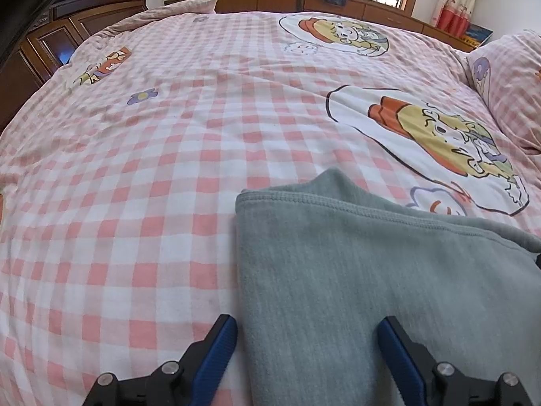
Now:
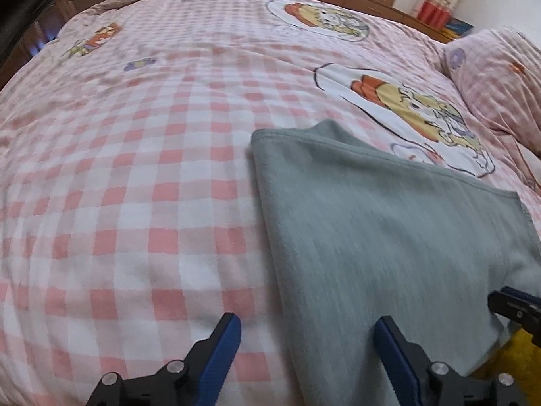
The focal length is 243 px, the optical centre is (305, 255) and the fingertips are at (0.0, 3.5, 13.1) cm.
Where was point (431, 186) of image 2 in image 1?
[456, 251]
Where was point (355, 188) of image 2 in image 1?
[362, 263]
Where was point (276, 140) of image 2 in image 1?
[260, 208]
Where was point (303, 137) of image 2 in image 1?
[296, 199]
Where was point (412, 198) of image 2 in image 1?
[432, 271]
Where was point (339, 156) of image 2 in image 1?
[342, 221]
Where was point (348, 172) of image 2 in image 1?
[354, 241]
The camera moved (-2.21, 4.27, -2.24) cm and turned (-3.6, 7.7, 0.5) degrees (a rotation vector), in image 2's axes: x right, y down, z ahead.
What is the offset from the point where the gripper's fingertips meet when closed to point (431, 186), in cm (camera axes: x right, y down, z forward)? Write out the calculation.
In image 1: (456, 251)
Lens distortion: too large to triangulate
Estimated depth ≈ 17.0 cm
Right of the camera ≈ 10.0 cm
Down from the camera ≈ -5.4 cm
Offset = (right, down, depth) - fingertips = (10.0, -5.4, 17.0) - (0.0, 3.5, 13.1) = (10.0, -8.9, 3.9) cm
Between the fingers? no
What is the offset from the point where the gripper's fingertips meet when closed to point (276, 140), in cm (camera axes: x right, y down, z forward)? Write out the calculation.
In image 1: (260, 208)
Lens distortion: small
Corrected for the turn = (260, 208) rotated by (3.6, -7.7, -0.5) degrees = (224, 191)
Shift in x = 224 - 276 = -52 px
Pixels from centre = 224 - 305 = -81 px
Depth = (focal length × move right - pixels from centre × move ahead) / shift = (243 × (-2.21) - (-81) × (-2.24)) / (-52) = (-537.03 - 181.44) / (-52) = -718.47 / (-52) = 13.8 cm
Right of the camera ≈ -1.9 cm
Down from the camera ≈ -7.1 cm
Offset = (right, down, depth) - fingertips = (-1.9, -7.1, 13.8) - (0.0, 3.5, 13.1) = (-1.9, -10.6, 0.7) cm
Between the fingers? no
